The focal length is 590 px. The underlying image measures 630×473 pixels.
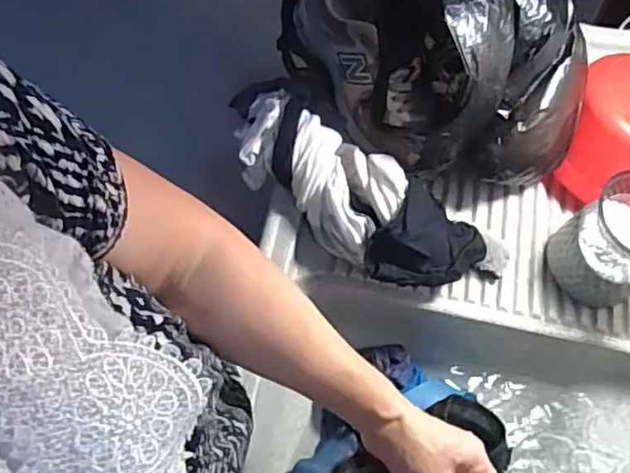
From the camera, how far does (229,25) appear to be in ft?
7.370

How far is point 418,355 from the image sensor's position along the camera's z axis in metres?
0.705

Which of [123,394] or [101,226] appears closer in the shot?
[123,394]

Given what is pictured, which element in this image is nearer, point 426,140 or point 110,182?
point 110,182

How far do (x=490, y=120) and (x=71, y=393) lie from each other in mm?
495

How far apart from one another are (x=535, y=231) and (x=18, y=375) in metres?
0.602

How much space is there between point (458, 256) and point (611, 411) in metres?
0.290

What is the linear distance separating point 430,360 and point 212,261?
0.408 m

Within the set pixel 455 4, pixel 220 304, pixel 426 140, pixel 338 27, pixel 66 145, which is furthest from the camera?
pixel 338 27

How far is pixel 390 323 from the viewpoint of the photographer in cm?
67.1

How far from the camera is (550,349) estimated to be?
0.655m

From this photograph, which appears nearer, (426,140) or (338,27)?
(426,140)

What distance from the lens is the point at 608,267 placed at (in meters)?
0.581

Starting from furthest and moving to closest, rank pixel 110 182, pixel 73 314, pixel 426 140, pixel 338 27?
pixel 338 27 → pixel 426 140 → pixel 110 182 → pixel 73 314

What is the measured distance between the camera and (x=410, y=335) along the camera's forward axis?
686mm

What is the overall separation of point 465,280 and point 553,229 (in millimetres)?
131

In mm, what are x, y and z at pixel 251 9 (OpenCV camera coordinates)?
(-236, -860, 2291)

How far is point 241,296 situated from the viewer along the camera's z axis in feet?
1.291

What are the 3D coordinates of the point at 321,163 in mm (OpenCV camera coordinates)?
(7, -73, 596)

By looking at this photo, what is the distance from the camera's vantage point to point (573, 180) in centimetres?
66.7

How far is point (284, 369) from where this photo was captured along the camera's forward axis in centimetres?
43.3

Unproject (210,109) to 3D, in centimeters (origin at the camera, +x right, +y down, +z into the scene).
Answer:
(-41.7, -51.3, 244.3)

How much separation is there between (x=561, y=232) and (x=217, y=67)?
1.893 meters
